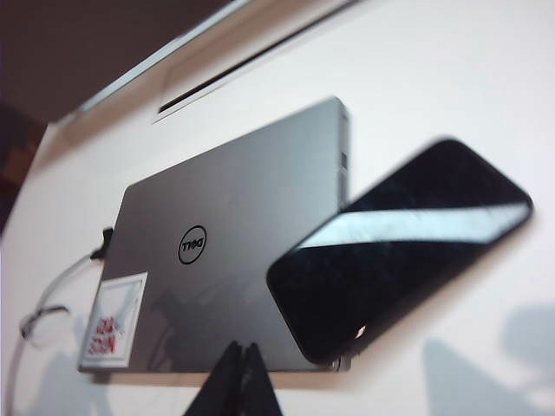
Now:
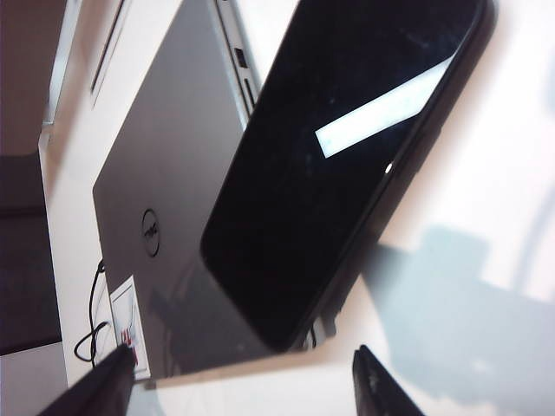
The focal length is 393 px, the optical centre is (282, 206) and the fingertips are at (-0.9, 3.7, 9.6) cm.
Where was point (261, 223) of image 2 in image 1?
[333, 272]
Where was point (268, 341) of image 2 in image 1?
[308, 353]
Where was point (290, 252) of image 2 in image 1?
[351, 297]
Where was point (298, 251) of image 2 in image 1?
[358, 299]
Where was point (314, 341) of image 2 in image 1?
[338, 365]
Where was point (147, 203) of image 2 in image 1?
[200, 220]
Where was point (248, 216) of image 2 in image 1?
[323, 263]
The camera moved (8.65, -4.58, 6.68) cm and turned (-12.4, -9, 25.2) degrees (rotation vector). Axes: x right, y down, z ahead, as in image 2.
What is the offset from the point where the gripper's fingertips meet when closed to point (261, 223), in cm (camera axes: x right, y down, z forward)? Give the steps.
Match in image 1: (333, 272)
Lens distortion: small
Without the rotation = (333, 272) rotated by (12.4, 9, -25.2) degrees = (401, 147)
Parallax in x = 401 - 261 = 140 px
Pixels from centre = 401 - 282 = 119 px
Depth = (focal length * move right - pixels from centre * move ahead) / parallax = (393 * 8.65 - 119 * 6.68) / 140 = (3399.45 - 794.92) / 140 = 2604.53 / 140 = 18.6 cm
Right of the camera = (x - centre x) * depth / focal length = (261 - 282) * 18.6 / 393 = -1.0 cm
Down from the camera = (y - centre y) * depth / focal length = (223 - 206) * 18.6 / 393 = 0.8 cm
Offset = (right, down, depth) - fingertips = (-1.0, 0.8, 18.6) - (-0.9, 3.7, 9.6) = (-0.1, -2.9, 9.0) cm
Between the fingers? no
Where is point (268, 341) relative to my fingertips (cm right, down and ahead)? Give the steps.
Match in image 1: (308, 353)
Lens distortion: small
Without the rotation = (308, 353) rotated by (12.4, 9, -25.2) degrees = (408, 230)
Parallax in x = 408 - 268 = 140 px
Pixels from centre = 408 - 282 = 126 px
Depth = (focal length * move right - pixels from centre * move ahead) / parallax = (393 * 8.65 - 126 * 6.68) / 140 = (3399.45 - 841.68) / 140 = 2557.77 / 140 = 18.3 cm
Right of the camera = (x - centre x) * depth / focal length = (268 - 282) * 18.3 / 393 = -0.7 cm
Down from the camera = (y - centre y) * depth / focal length = (341 - 206) * 18.3 / 393 = 6.3 cm
Offset = (right, down, depth) - fingertips = (-0.7, 6.3, 18.3) - (-0.9, 3.7, 9.6) = (0.2, 2.6, 8.7) cm
Between the fingers? no
